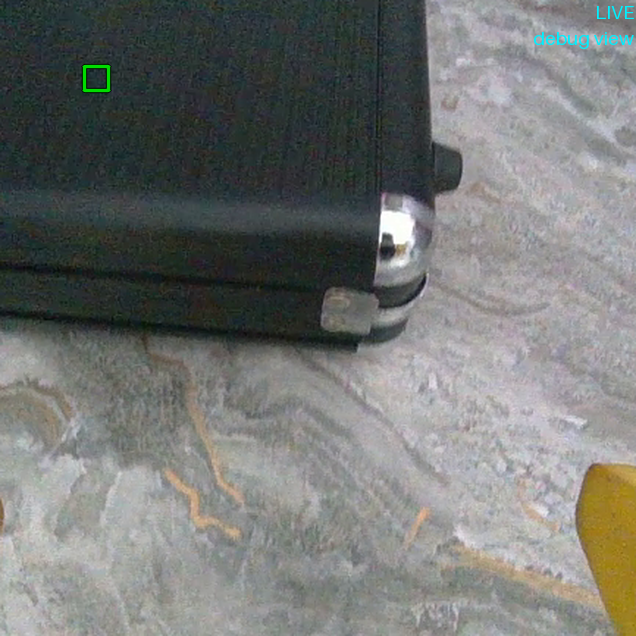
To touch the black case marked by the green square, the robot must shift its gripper 5.2 cm to the left, 5.5 cm up and 9.5 cm forward.
